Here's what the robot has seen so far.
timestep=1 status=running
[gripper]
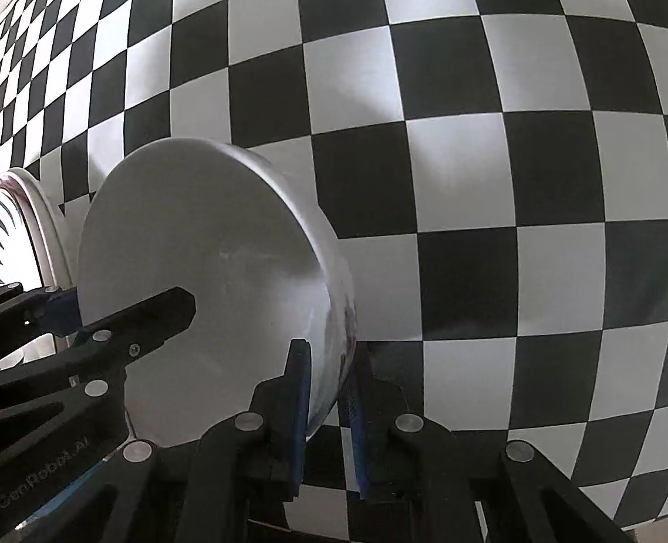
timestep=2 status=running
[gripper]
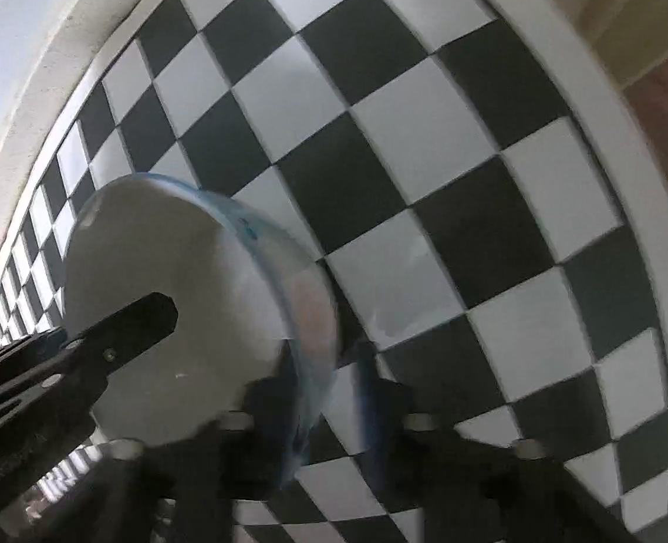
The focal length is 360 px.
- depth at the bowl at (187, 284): 6.1 in
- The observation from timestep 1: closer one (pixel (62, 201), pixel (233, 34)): pixel (233, 34)
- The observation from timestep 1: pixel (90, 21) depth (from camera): 5.9 in
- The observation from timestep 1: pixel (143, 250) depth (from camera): 4.9 in
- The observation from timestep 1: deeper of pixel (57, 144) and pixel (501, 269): pixel (57, 144)
